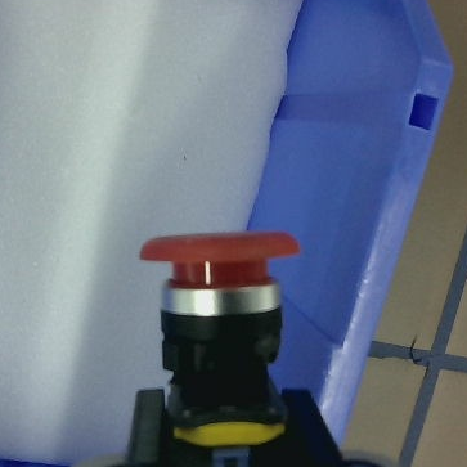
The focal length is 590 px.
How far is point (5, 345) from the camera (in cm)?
29.5
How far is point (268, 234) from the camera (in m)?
0.151
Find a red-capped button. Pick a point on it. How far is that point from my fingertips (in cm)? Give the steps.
Where the fingertips would meet: pixel (224, 429), depth ≈ 16.0 cm
Red-capped button: pixel (209, 260), depth ≈ 14.5 cm
Forward = object depth − fingertip depth = 14.5 − 16.0 = -1.5 cm
Right of the fingertips ≈ -0.5 cm
Down from the fingertips ≈ -4.7 cm
Total distance = √(forward² + right² + down²) = √((-1.5)² + (-0.5)² + (-4.7)²) = 5.0 cm
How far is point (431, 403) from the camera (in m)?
0.381
